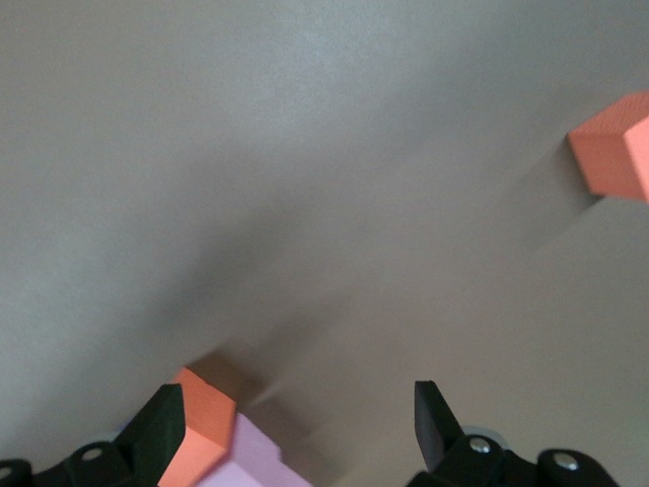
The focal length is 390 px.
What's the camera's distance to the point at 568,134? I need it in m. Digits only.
0.332
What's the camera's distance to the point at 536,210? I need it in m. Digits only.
0.350
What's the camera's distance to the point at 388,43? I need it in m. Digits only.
0.298
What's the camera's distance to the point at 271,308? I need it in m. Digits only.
0.348
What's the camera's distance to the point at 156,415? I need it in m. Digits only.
0.124
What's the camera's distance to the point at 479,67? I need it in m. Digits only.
0.310
